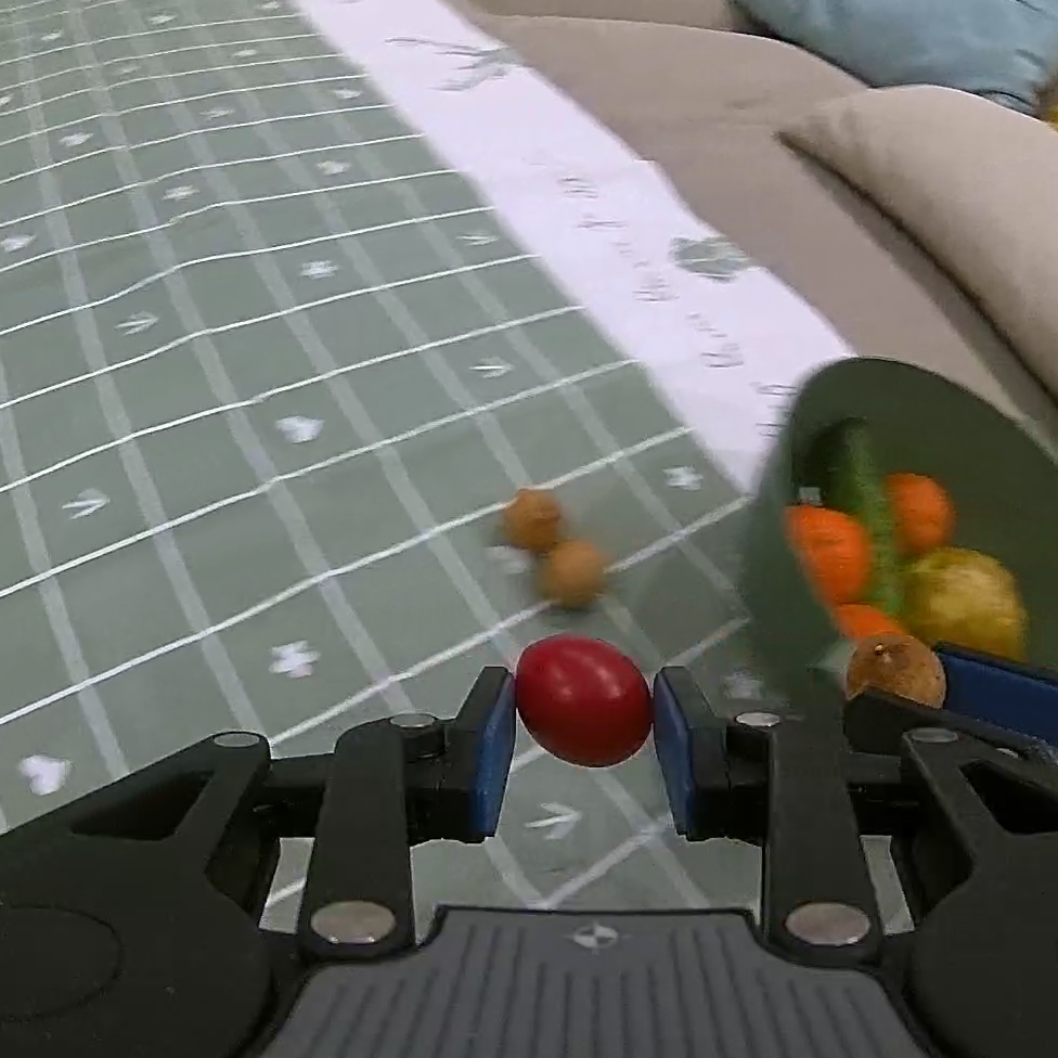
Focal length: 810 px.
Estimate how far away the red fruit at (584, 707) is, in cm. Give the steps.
Physical size ≈ 2.4 cm
Edges: (584, 636), (584, 766)
Apparent size = 766 - 636 = 130 px
Distance = focal length × physical size / apparent size = 810 × 2.4 / 130 = 15.0 cm
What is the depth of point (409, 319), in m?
0.39
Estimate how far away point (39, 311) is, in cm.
31.5
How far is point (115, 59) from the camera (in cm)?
46.4
